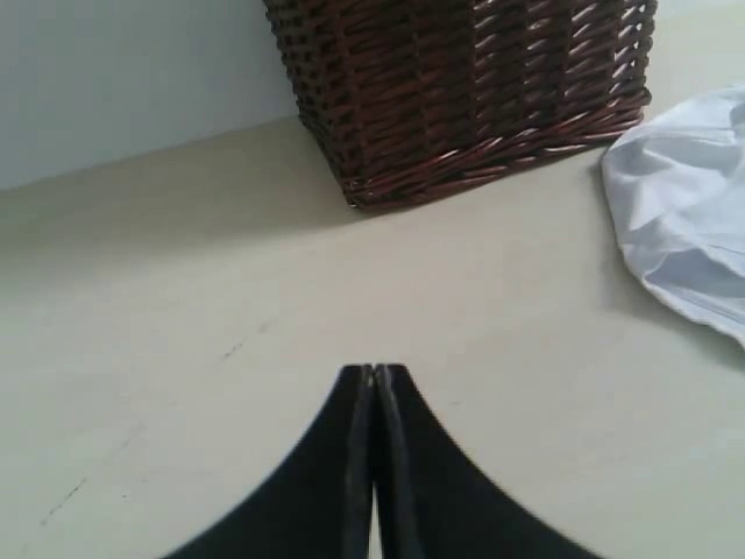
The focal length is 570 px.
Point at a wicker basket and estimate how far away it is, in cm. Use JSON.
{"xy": [431, 99], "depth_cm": 42.1}
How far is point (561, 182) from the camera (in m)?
0.467
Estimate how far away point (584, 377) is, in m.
0.312
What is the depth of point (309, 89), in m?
0.492
